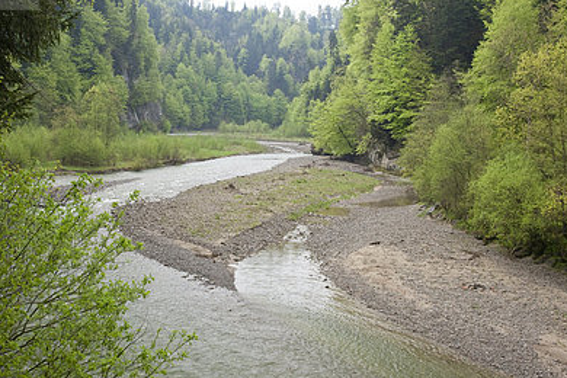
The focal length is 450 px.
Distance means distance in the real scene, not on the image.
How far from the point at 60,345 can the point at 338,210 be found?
30546mm

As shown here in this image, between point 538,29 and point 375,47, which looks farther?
point 375,47

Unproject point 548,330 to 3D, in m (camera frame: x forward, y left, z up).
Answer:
(14.92, -8.49, -4.58)

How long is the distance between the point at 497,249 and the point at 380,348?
13111 millimetres

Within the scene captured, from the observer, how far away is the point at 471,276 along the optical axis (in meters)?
19.8

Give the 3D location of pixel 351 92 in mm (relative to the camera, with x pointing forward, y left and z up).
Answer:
(67802, -9943, 14410)

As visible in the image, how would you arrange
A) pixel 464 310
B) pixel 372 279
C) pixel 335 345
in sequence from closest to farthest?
pixel 335 345 → pixel 464 310 → pixel 372 279

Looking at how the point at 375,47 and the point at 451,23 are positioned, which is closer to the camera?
the point at 451,23

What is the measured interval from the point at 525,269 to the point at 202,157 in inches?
2280

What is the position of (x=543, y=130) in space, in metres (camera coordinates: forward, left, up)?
(20.74, -11.51, 2.61)

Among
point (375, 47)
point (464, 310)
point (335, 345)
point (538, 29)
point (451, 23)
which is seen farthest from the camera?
point (375, 47)

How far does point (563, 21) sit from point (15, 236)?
3464 centimetres

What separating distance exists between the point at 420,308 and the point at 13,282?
48.8ft

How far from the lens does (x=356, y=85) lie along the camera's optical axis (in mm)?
68947

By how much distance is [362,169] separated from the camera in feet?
206

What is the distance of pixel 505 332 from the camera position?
14818 mm

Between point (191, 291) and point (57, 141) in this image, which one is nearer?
point (191, 291)

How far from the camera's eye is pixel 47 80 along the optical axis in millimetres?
66861

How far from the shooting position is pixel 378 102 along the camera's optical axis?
57.9 m

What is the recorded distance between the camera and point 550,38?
28.6m

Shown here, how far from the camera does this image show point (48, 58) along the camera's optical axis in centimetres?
7171

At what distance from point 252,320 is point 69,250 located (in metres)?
10.9

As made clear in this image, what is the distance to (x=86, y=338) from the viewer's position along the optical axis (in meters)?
4.89
